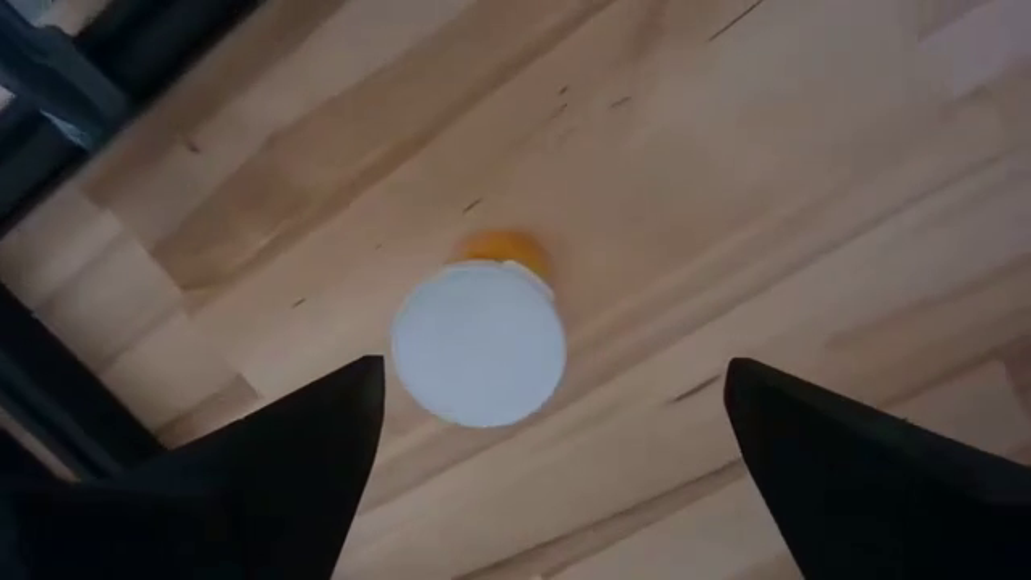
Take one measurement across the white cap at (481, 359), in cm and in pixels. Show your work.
Actual span ≈ 4.5 cm
Edges: (457, 260), (498, 426)
Apparent span = √((498 - 457)² + (426 - 260)²) = 171 px
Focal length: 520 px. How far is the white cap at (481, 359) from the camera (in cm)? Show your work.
Depth = focal length × actual span / apparent span = 520 × 4.5 / 171 = 13.7 cm
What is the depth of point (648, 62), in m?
0.17
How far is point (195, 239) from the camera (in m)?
0.20
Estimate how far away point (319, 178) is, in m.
0.19
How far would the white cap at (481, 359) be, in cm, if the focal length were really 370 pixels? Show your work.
Depth = focal length × actual span / apparent span = 370 × 4.5 / 171 = 9.7 cm
